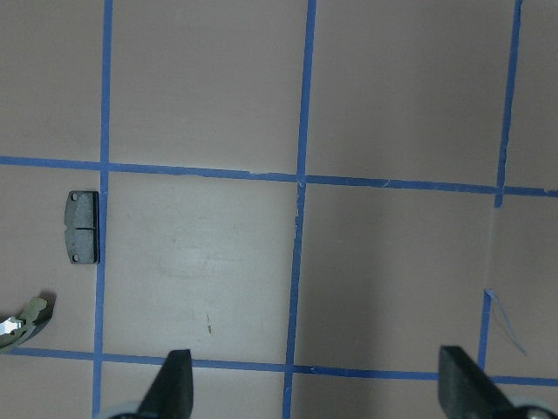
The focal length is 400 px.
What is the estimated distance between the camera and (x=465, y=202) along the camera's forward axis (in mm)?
493

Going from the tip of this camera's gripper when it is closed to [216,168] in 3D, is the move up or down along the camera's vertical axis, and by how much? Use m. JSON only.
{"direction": "up", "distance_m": 0.109}

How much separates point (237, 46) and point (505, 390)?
0.54m

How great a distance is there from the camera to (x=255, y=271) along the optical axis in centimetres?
49.9

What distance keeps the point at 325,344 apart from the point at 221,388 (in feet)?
0.47

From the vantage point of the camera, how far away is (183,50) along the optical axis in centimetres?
47.9

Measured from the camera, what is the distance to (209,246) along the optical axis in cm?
49.7

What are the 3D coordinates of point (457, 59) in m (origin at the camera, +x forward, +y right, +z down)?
(0.480, 0.209, -0.180)

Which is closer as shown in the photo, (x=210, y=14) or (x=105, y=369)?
(x=210, y=14)

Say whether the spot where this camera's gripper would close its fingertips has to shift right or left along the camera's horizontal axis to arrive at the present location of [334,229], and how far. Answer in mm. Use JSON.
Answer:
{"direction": "right", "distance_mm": 53}

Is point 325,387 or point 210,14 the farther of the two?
point 325,387

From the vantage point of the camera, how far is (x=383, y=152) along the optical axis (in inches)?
19.23

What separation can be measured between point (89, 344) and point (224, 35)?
413 millimetres

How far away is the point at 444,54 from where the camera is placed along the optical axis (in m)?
0.48

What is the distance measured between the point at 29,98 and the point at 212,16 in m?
0.24

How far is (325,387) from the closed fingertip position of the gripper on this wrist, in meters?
0.39

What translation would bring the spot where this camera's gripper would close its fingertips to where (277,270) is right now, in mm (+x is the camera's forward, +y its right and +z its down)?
(339, -17, 15)

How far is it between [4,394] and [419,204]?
0.57 m

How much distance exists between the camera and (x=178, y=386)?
12.7 cm

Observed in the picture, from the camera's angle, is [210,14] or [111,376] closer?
[210,14]

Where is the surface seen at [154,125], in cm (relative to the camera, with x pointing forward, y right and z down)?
(48.5, -15.2, -10.3)

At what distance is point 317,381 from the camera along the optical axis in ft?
1.67

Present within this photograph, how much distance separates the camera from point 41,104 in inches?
19.03

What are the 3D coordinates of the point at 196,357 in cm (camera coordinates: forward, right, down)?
(50.7, -10.6, 18.3)

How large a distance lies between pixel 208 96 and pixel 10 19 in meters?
0.25
